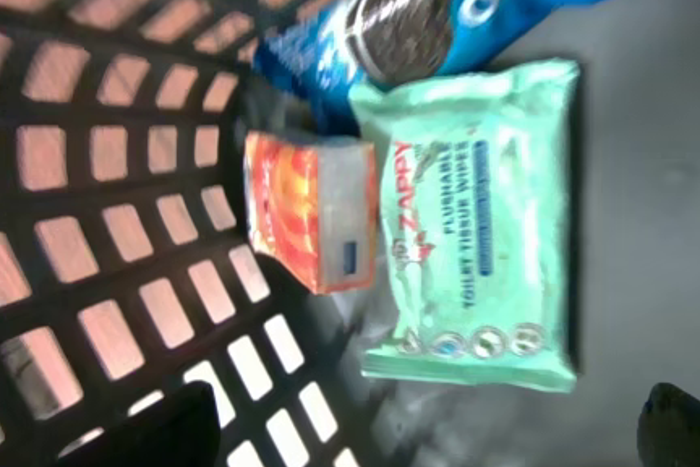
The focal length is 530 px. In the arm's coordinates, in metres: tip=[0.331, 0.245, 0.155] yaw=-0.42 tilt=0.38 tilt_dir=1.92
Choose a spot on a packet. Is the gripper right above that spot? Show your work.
Packet: pixel (473, 127)
Going straight down, the gripper lands at: (498, 265)
Offset right in the image ≈ -0.011 m
Offset up in the image ≈ 0.051 m
Image right, in the arm's axes = (cos(yaw), sin(yaw)) = (cos(-0.42), sin(-0.42)) = (0.913, -0.408)
Image up, in the arm's axes = (-sin(yaw), cos(yaw)) = (0.408, 0.913)
Move = offset right * image right + offset up * image up = -0.011 * (0.913, -0.408) + 0.051 * (0.408, 0.913) = (0.011, 0.051) m
Target = tip + move = (0.331, 0.245) + (0.011, 0.051) = (0.342, 0.296) m
Length of the move = sqrt(0.011^2 + 0.051^2) = 0.052 m
Lined up (within 0.02 m)? 0.052 >= 0.02, so no
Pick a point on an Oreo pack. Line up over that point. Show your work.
Oreo pack: pixel (426, 20)
Going straight down, the gripper lands at: (498, 265)
Offset right in the image ≈ -0.027 m
Offset up in the image ≈ 0.088 m
Image right, in the arm's axes = (cos(yaw), sin(yaw)) = (cos(-0.42), sin(-0.42)) = (0.913, -0.408)
Image up, in the arm's axes = (-sin(yaw), cos(yaw)) = (0.408, 0.913)
Move = offset right * image right + offset up * image up = -0.027 * (0.913, -0.408) + 0.088 * (0.408, 0.913) = (0.011, 0.091) m
Target = tip + move = (0.331, 0.245) + (0.011, 0.091) = (0.342, 0.336) m
Length of the move = sqrt(0.011^2 + 0.091^2) = 0.092 m
Lined up before the move (within 0.02 m)? 0.092 >= 0.02, so no
